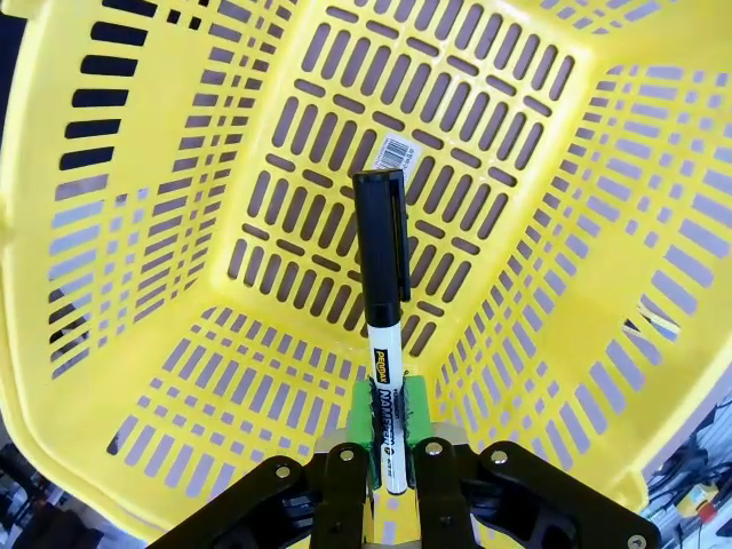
Q1. What distance is the marker seen at [380, 253] from the camera at (cm)? Answer in JSON.
A1. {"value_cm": 12.1}

Q2. What's the z-distance of the basket seen at [138, 229] from the camera (cm)? Answer in JSON.
A2. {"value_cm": 18.7}

Q3. Tell me how far it is between the point at [544, 92] and the marker seen at [380, 253]. Report lengths in cm. Answer in JSON.
A3. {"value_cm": 19.4}

Q4. From the camera, how far is the point at [612, 486] (cm)? Answer in JSON.
A4. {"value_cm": 12.5}

Q5. Estimate the distance from the camera to the point at [241, 399]. Report lengths in cm. Answer in JSON.
A5. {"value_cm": 24.1}

Q6. dist the basket seen at [138, 229] to the point at [430, 166] (cm)? Answer in JSON.
A6. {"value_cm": 18.0}

Q7. How far off is the point at [430, 166] from whoever took this picture (cm)? Answer in JSON.
A7. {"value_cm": 26.1}

Q8. Estimate the real-world distance between the point at [706, 372] and the point at [241, 399]. Report lengths in cm. Answer in JSON.
A8. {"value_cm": 24.0}

